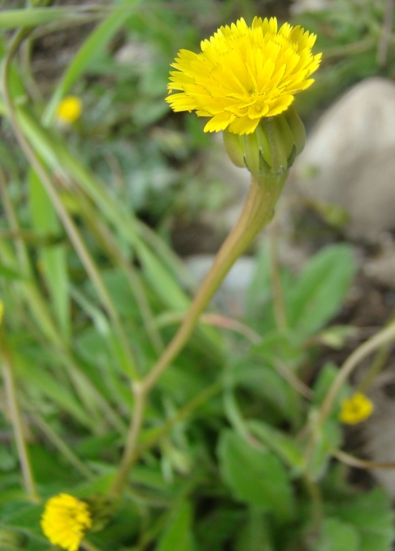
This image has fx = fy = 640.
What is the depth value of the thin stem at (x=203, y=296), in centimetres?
It's about 10.0 cm away.
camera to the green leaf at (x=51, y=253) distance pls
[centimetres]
I'd say 15.9 cm.
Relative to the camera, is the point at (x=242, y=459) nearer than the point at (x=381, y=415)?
Yes.
